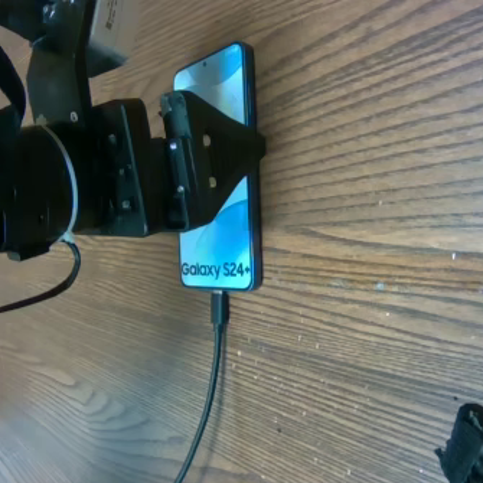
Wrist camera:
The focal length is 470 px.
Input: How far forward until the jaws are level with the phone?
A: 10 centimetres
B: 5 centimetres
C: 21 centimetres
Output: C: 21 centimetres
